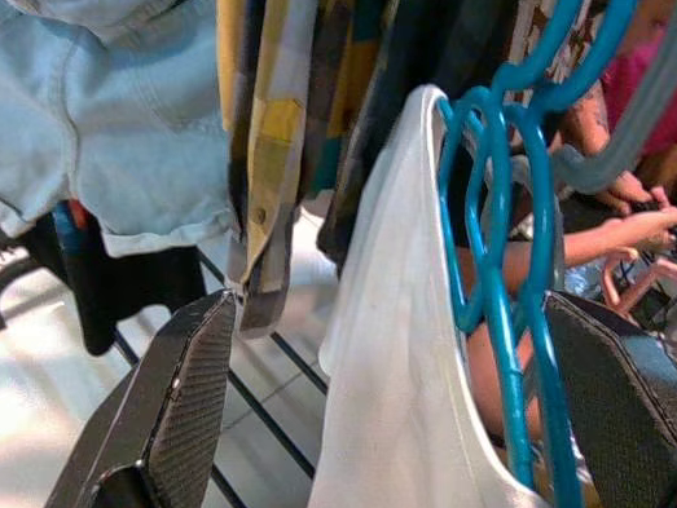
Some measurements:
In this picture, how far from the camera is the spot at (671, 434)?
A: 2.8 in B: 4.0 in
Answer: A: 2.8 in
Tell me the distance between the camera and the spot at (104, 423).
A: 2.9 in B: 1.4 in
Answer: A: 2.9 in
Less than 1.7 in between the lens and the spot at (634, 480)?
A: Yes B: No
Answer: B: No
